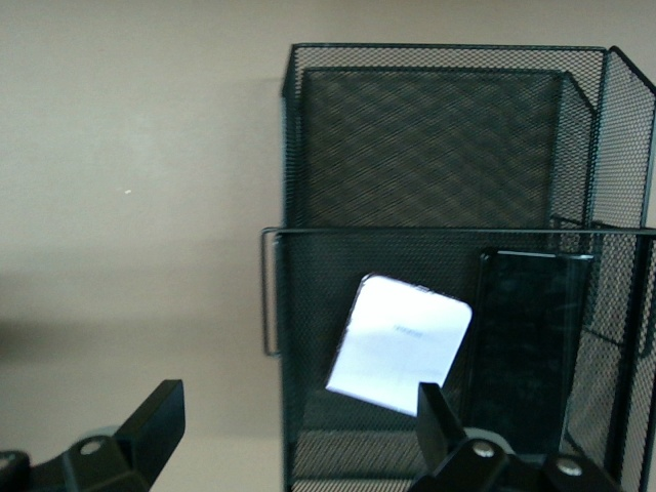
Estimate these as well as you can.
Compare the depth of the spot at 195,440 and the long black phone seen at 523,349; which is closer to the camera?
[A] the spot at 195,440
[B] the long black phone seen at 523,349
[B] the long black phone seen at 523,349
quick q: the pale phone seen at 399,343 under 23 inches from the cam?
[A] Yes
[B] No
[A] Yes
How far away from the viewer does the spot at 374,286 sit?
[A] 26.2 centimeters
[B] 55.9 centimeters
[A] 26.2 centimeters
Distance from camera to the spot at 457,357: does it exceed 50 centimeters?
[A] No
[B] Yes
[A] No
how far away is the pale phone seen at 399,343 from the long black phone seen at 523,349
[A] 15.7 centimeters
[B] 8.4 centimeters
[B] 8.4 centimeters
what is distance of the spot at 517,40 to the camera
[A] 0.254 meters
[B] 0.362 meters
[B] 0.362 meters
